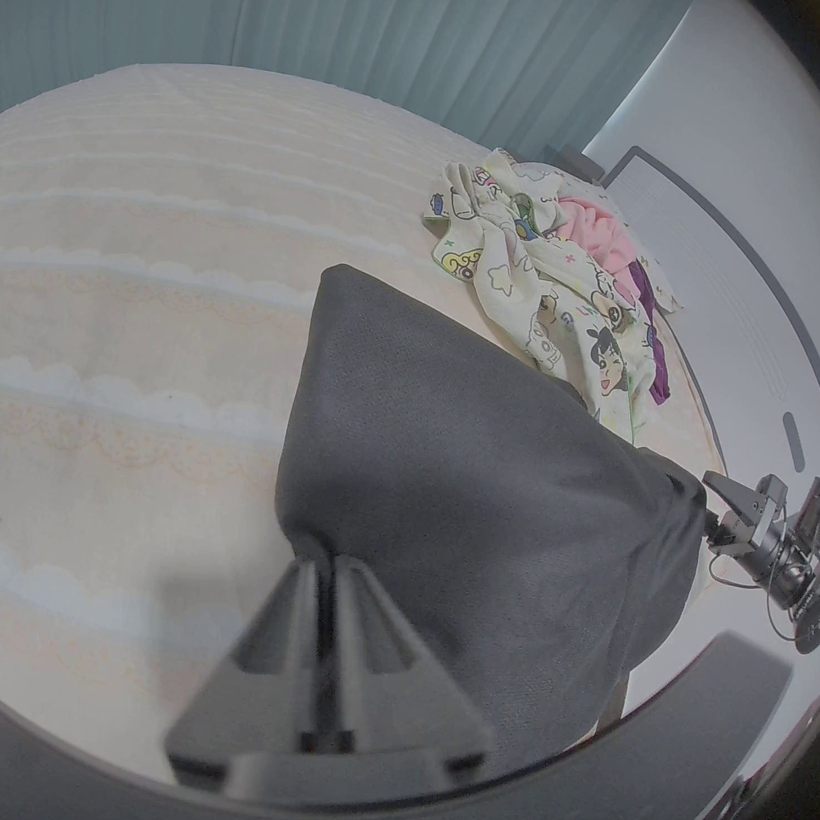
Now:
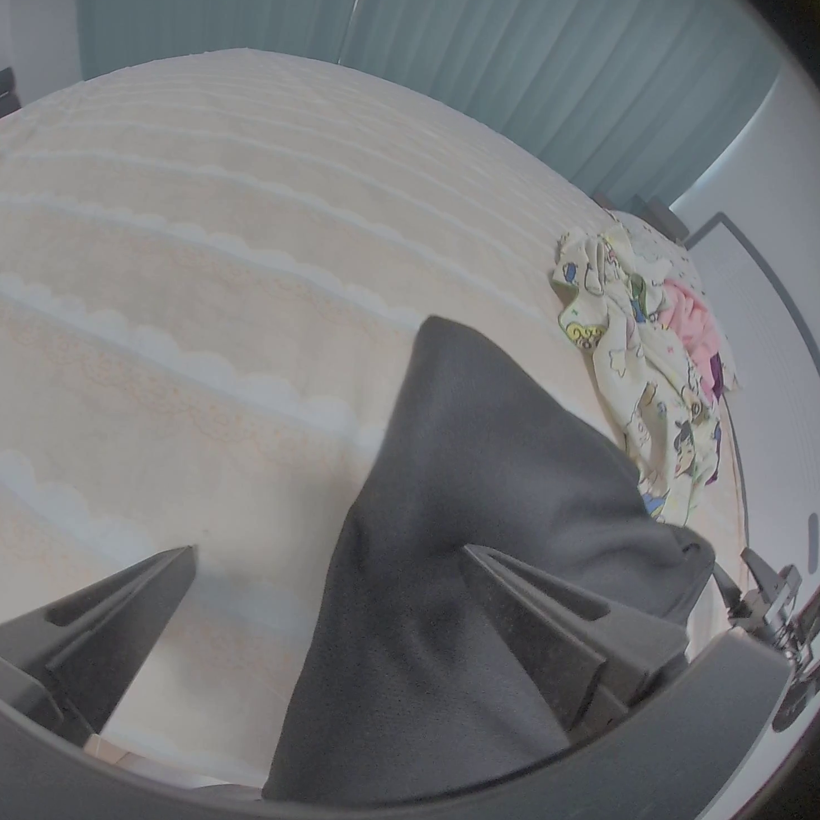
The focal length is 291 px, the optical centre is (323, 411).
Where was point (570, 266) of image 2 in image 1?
[437, 198]
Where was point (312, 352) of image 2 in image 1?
[103, 335]
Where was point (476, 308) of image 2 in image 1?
[310, 256]
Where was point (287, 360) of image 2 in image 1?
[78, 348]
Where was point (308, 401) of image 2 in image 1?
[93, 382]
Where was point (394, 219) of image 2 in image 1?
[225, 192]
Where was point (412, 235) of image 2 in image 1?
[242, 201]
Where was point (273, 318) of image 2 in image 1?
[72, 313]
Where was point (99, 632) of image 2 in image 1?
on the gripper
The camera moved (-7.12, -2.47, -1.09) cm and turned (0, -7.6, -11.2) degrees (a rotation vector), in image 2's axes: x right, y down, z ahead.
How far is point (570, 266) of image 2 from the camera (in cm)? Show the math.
Same point in image 1: (437, 198)
Lens distortion: too large to triangulate
Depth by eye ≈ 20.3 cm
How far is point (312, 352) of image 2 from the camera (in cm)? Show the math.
Same point in image 1: (103, 335)
Lens distortion: too large to triangulate
Depth by eye ≈ 13.4 cm
